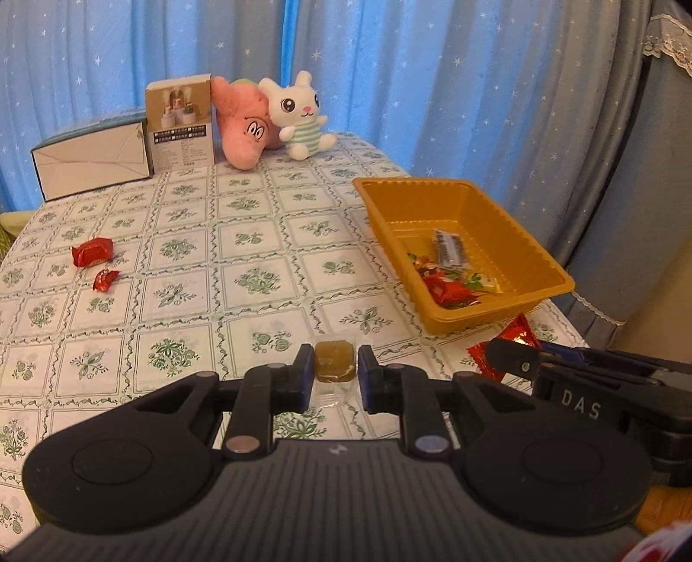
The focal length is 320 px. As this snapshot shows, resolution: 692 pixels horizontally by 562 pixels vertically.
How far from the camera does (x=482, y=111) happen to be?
866 mm

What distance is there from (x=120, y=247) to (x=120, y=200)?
162 millimetres

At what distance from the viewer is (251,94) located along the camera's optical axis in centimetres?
58.1

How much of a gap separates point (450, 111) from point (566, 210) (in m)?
0.64

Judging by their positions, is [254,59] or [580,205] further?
[580,205]

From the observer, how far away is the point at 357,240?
0.46 metres

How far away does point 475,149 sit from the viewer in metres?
0.96

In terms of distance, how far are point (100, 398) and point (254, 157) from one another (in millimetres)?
488

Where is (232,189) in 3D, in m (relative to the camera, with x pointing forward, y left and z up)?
(0.532, 0.184, 0.146)

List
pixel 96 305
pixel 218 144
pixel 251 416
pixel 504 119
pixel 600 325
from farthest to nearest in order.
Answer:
pixel 600 325
pixel 504 119
pixel 218 144
pixel 96 305
pixel 251 416

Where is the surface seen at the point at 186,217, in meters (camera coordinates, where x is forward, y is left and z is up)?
(0.456, 0.234, 0.086)

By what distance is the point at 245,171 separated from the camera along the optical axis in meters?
0.59

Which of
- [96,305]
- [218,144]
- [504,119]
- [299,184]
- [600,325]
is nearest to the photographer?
[96,305]

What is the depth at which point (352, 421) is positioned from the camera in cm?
25.5

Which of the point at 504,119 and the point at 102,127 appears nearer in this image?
the point at 102,127

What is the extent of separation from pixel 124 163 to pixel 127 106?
1.345 feet

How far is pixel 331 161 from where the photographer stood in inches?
26.04

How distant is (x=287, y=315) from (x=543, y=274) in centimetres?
32.2

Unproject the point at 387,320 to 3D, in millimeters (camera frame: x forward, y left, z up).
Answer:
(347, -54, -51)

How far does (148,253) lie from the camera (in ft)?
1.28

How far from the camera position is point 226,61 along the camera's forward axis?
0.69 m

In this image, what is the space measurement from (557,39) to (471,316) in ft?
3.61

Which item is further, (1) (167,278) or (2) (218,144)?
(2) (218,144)
